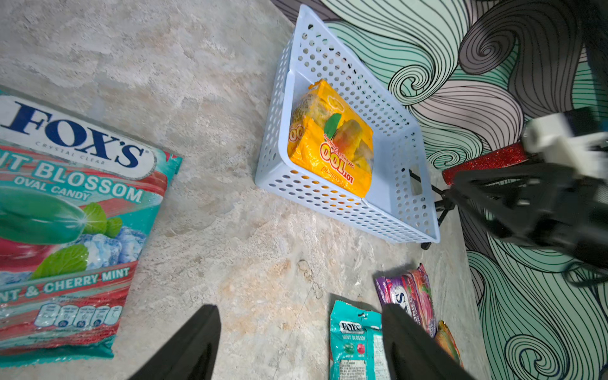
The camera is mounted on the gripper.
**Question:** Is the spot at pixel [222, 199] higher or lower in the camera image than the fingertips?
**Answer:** Higher.

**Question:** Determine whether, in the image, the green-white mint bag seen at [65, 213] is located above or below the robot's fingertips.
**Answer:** Above.

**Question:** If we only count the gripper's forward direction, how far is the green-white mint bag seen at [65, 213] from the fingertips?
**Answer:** Approximately 63 mm.

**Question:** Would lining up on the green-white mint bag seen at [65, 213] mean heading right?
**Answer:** Nope

